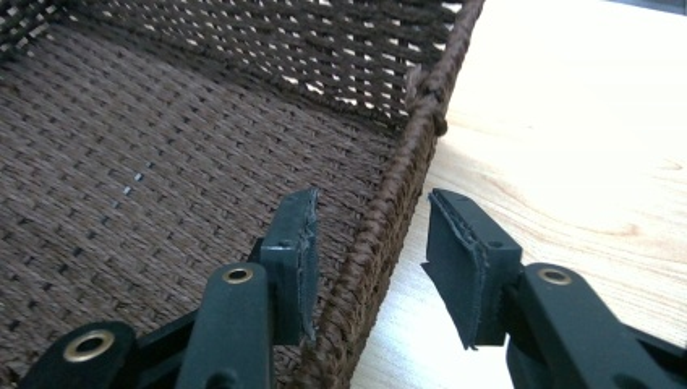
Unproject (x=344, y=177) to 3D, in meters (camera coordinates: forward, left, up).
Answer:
(0.238, -0.002, 0.012)

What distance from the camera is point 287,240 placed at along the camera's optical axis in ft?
0.251

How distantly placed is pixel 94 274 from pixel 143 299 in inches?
1.50

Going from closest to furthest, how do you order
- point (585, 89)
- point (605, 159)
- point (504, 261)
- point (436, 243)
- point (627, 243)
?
point (504, 261)
point (436, 243)
point (627, 243)
point (605, 159)
point (585, 89)

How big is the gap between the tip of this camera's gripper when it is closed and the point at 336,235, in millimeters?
109

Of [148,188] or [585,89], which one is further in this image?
[585,89]

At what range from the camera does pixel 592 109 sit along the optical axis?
270mm

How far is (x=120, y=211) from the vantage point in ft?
0.767

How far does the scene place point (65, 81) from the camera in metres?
0.290

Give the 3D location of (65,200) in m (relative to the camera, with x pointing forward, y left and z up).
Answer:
(0.240, 0.190, -0.003)

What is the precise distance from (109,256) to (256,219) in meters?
0.094

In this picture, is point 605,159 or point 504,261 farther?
point 605,159

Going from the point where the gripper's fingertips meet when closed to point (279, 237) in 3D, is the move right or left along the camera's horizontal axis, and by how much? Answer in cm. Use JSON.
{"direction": "left", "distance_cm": 2.3}

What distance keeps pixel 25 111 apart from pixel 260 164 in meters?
0.200

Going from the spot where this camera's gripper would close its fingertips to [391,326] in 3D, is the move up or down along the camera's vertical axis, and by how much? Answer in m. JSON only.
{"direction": "down", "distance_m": 0.066}

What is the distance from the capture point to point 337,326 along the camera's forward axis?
0.275 ft

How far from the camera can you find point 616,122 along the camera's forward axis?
0.861 feet

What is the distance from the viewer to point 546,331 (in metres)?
0.058

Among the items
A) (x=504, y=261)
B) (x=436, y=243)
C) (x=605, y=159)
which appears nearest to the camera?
(x=504, y=261)

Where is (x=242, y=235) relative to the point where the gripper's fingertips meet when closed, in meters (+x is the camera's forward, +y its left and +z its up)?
(0.109, 0.072, -0.017)

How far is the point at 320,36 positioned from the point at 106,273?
0.655ft

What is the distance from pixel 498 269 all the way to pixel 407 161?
5.1 cm

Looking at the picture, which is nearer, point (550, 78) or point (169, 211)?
point (169, 211)

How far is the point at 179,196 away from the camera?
0.237 meters

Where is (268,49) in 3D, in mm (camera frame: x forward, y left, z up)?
(258, 54, 108)

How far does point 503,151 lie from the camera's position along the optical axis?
0.254m

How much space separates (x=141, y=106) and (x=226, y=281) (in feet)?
0.869
